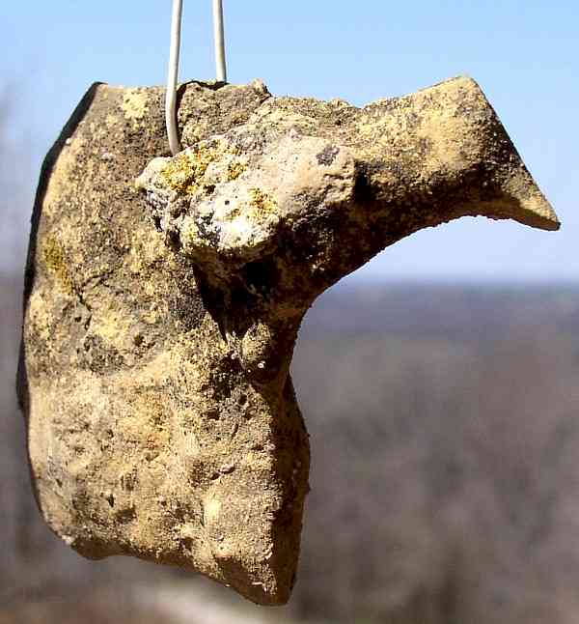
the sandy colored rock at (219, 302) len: 8.5 cm.
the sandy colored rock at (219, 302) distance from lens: 19.7 cm.
